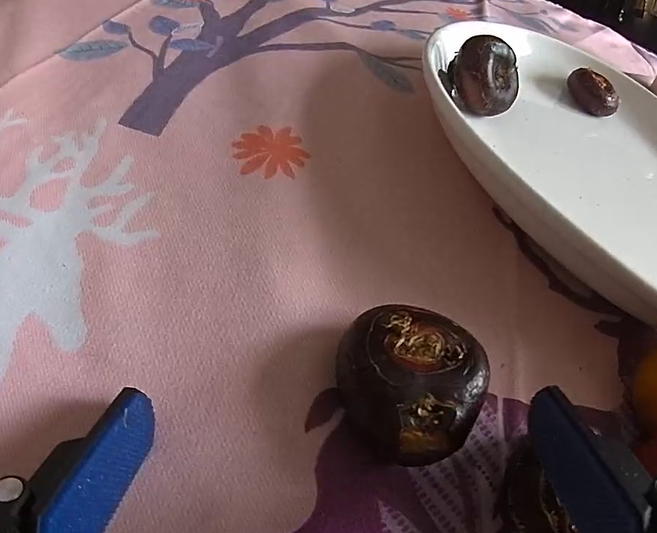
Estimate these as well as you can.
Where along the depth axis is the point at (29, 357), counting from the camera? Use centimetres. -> 11 centimetres.
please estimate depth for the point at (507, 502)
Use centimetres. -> 11 centimetres.
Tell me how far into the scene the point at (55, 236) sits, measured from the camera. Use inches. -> 5 inches.
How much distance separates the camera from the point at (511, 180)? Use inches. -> 6 inches.
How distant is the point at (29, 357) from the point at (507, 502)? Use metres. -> 0.15 metres.
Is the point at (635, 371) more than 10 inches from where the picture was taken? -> Nope.
